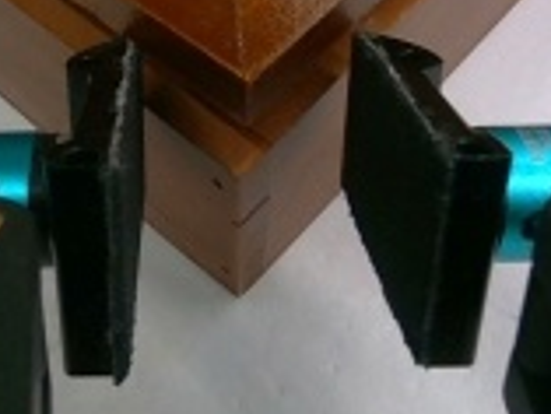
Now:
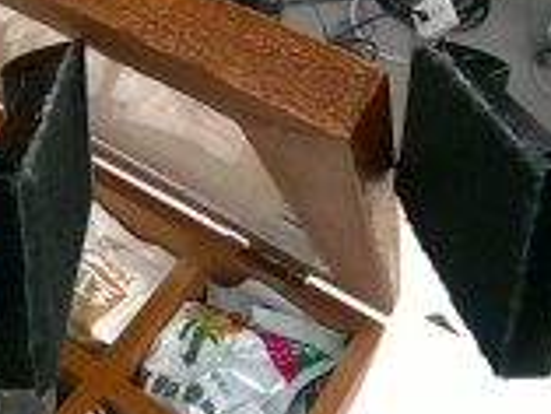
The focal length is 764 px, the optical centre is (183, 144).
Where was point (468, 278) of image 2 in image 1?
on the gripper
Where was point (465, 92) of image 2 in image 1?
on the gripper
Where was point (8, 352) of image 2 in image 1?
on the gripper
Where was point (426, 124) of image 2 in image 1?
on the gripper
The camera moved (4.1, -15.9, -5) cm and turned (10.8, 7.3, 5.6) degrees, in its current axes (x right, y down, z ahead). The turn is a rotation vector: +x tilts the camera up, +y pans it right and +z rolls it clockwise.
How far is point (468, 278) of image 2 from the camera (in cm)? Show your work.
Match in image 1: it moves with the camera, so can't triangulate
Depth ≈ 9.7 cm
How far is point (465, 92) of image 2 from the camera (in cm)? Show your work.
Match in image 1: it moves with the camera, so can't triangulate
Depth ≈ 9.7 cm
